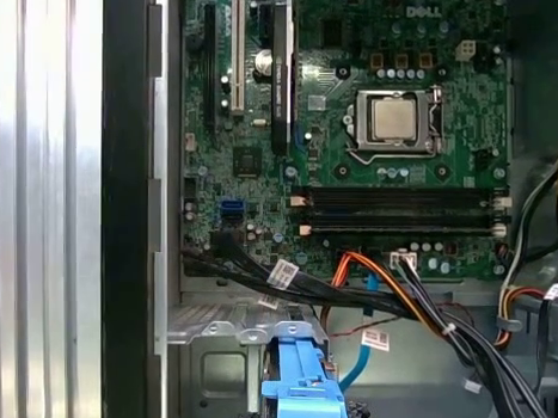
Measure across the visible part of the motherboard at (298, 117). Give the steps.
Real size ≈ 24.3 cm
Opposite edges: (184, 117), (506, 119)
Size in pixels = √((506 − 184)² + (119 − 117)²) = 322 px
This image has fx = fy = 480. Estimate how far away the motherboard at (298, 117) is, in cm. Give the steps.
Distance = focal length × real size ÷ size in pixels = 480 × 24.3 ÷ 322 = 36.2 cm
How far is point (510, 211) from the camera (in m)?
0.362
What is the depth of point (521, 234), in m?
0.350
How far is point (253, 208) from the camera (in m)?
0.353
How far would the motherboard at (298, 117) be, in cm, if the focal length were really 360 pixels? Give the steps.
Distance = focal length × real size ÷ size in pixels = 360 × 24.3 ÷ 322 = 27.2 cm
